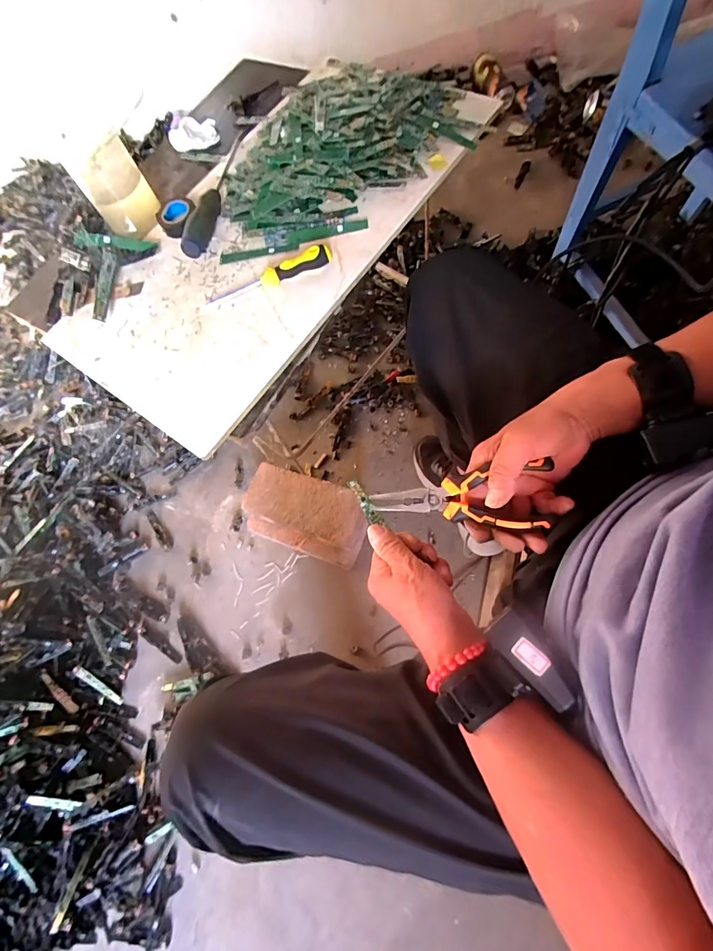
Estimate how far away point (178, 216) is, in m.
0.56
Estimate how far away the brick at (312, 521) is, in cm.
84.2
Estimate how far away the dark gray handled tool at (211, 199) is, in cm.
58.8
